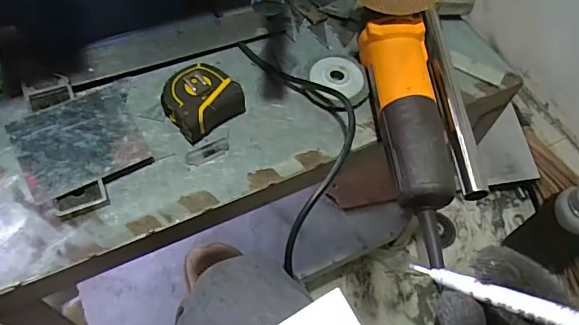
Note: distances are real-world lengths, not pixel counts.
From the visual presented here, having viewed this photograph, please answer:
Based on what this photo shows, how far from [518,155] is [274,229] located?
605 mm

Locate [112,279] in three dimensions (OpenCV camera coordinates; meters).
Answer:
(-0.302, 0.200, 0.785)

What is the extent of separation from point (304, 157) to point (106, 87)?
0.219 meters

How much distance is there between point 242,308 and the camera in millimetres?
322

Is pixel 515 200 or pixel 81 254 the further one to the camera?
pixel 515 200

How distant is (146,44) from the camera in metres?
0.520

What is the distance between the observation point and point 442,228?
3.322 feet

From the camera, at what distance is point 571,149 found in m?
1.171

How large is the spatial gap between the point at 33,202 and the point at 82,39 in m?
0.199

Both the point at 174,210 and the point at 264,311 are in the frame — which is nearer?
the point at 264,311

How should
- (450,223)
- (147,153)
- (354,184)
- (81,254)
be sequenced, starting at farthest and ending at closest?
(450,223) > (354,184) > (147,153) > (81,254)

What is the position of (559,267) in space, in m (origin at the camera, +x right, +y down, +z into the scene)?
(0.560, 0.218, 0.959)

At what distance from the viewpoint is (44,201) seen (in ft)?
1.356

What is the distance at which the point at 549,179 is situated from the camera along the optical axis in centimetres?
102.9

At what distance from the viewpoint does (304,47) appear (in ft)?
1.800

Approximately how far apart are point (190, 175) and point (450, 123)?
27.2 centimetres

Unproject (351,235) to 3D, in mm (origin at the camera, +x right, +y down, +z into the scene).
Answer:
(114, 135, 849)

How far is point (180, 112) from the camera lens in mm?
449

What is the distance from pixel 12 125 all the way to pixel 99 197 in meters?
0.115

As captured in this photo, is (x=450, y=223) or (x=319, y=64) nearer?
(x=319, y=64)

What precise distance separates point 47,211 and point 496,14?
1234 millimetres

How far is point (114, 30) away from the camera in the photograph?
1.731ft

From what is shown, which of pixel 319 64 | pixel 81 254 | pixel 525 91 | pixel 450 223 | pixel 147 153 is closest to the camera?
pixel 81 254
